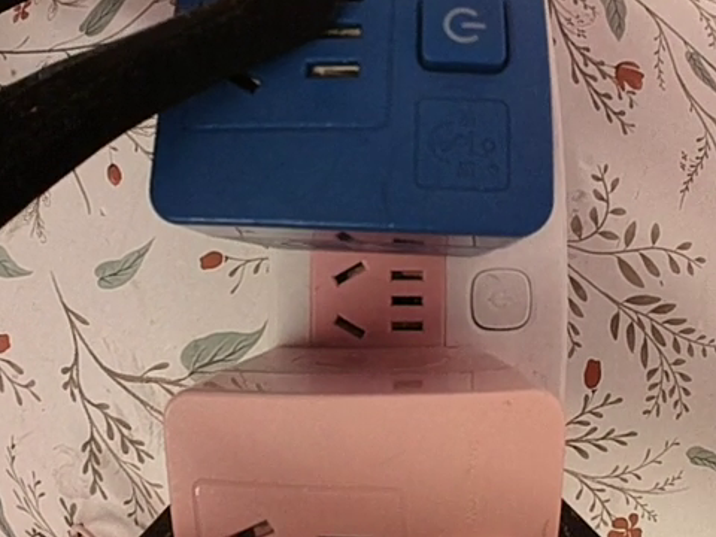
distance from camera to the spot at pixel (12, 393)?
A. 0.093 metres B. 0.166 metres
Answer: B
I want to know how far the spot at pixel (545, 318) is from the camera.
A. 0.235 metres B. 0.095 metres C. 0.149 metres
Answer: C
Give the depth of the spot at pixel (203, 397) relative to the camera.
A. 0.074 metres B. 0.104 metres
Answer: A
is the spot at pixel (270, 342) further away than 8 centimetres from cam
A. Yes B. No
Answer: A
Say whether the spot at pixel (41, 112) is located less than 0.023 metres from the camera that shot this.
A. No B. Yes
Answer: A
